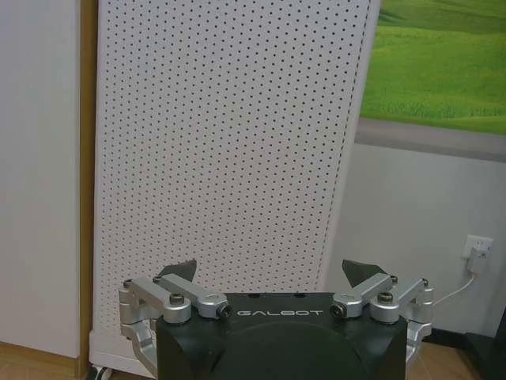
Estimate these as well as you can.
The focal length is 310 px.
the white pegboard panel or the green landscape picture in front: the white pegboard panel
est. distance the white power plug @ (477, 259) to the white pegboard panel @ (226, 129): 97.0 centimetres
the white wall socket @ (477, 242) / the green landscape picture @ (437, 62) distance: 61.2 centimetres
